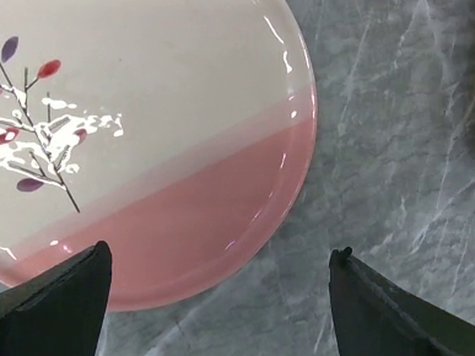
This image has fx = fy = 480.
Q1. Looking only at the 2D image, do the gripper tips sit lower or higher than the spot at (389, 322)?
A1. Higher.

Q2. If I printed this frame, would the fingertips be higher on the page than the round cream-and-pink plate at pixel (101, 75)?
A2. No.

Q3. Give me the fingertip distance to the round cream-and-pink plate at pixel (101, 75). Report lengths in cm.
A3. 14.3 cm.

